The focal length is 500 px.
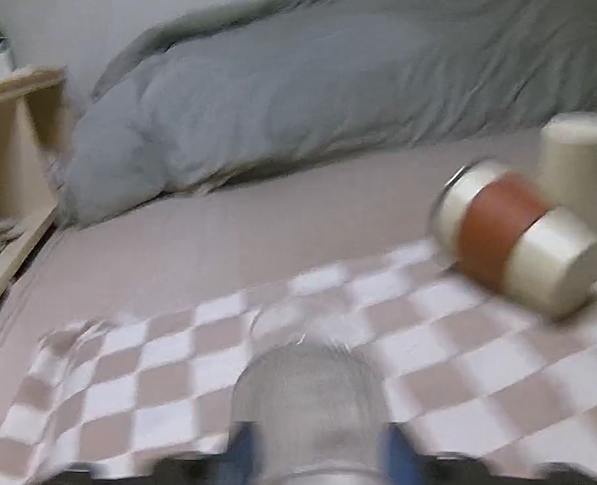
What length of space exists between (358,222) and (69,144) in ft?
2.988

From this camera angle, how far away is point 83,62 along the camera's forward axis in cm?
115.5

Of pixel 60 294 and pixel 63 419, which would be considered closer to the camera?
pixel 63 419

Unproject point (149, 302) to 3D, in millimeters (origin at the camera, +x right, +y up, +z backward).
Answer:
(-171, -66, -548)

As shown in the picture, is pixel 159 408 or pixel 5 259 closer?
pixel 159 408

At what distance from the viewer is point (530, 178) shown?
695 millimetres

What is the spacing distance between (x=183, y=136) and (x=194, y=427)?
69.6 centimetres

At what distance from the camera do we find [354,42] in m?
0.987

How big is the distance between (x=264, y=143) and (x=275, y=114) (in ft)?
0.200

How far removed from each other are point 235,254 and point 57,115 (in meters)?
0.849

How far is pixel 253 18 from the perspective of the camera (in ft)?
3.623

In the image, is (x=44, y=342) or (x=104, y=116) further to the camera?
(x=104, y=116)

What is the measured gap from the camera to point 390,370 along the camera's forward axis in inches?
10.94

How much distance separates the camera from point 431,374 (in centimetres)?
26.7

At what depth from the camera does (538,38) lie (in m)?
1.029

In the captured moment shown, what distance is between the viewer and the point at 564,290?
267 mm

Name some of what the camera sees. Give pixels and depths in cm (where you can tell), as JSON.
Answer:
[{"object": "clear ribbed glass cup", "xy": [314, 421]}, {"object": "checkered cloth", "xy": [555, 401], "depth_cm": 22.5}]

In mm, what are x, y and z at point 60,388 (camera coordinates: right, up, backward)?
(-206, -118, -376)
